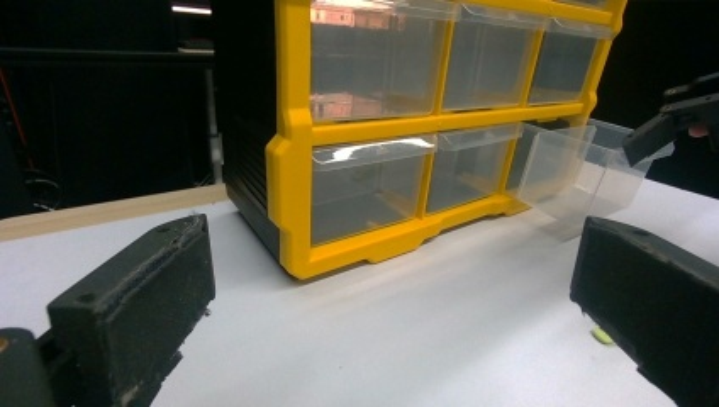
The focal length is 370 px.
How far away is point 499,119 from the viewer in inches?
13.53

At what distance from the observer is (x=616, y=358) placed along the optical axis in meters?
0.240

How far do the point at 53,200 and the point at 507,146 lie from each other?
1.193m

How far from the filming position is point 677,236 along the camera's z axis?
400 mm

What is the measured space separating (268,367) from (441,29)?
25.7 centimetres

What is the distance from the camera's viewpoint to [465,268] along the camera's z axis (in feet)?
1.046

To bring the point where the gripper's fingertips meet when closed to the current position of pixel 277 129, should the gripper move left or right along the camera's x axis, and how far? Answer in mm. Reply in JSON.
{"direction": "left", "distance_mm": 62}

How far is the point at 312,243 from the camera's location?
0.285m

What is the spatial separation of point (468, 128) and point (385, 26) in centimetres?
12.5

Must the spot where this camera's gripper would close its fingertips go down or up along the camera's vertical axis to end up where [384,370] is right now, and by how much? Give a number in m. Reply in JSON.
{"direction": "down", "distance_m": 0.092}

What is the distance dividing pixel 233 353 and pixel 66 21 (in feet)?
3.134

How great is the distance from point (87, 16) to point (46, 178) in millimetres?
460

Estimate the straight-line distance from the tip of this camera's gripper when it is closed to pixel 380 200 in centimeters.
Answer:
19.6

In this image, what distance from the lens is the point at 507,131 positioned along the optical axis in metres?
0.356

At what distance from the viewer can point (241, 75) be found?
27.2cm

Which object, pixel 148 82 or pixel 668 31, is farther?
pixel 148 82

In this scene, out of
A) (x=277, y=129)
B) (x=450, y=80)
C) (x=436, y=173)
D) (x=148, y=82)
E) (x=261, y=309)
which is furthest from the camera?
(x=148, y=82)

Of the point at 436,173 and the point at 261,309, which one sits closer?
the point at 261,309

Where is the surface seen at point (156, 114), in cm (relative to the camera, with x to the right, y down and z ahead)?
(-56.5, -24.9, 101.9)

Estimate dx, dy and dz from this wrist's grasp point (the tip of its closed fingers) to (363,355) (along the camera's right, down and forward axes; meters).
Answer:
(-0.007, 0.087, 0.116)

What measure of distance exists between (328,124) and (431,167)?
114 mm

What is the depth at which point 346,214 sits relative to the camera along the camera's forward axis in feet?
0.966

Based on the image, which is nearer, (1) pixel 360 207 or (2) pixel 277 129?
(2) pixel 277 129

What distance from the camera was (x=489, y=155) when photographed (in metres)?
0.370

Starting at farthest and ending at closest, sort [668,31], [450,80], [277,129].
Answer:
[668,31], [450,80], [277,129]

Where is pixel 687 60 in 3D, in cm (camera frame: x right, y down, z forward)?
(64.1, -28.1, 71.6)

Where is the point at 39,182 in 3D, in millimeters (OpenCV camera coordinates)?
(-869, -58, 991)
